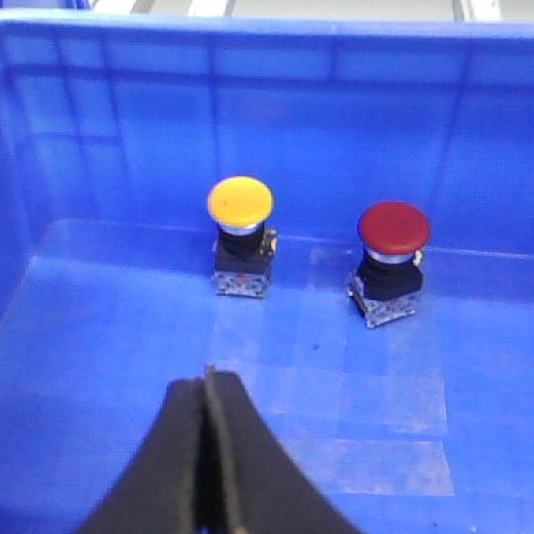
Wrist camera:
Prompt: In the camera image, the red button at x=394, y=229 is absent from which side of the yellow button at x=241, y=201: left or right?
Response: left

Prompt: Sweeping your eyes across the image from left to right, which do you reach first, the yellow button at x=241, y=201 or the red button at x=394, y=229?
Response: the yellow button

